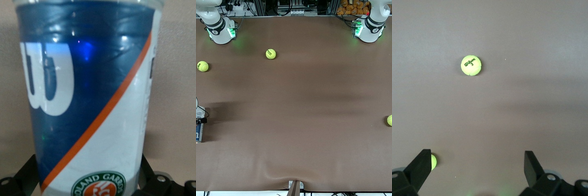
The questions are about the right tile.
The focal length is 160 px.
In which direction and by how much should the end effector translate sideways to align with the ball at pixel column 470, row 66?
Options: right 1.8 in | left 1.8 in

left 1.8 in

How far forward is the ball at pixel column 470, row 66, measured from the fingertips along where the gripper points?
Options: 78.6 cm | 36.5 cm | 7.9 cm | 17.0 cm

36.5 cm

